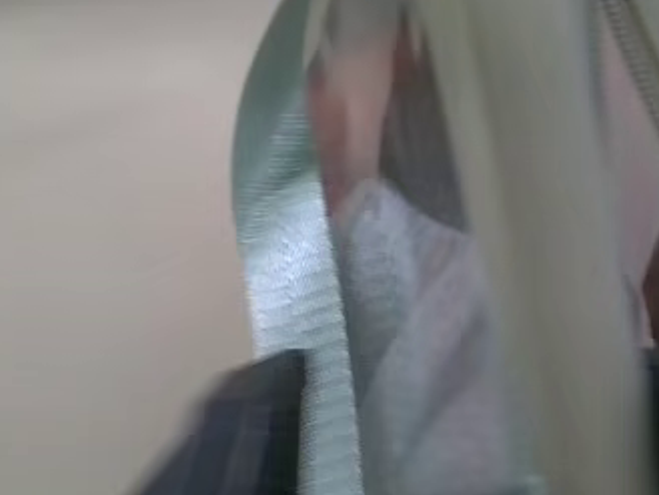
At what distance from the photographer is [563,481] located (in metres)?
0.069

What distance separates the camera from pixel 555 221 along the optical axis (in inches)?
3.08

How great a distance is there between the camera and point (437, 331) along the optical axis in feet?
0.313

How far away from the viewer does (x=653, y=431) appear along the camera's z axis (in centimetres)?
7.3

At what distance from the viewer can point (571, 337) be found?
0.075 metres
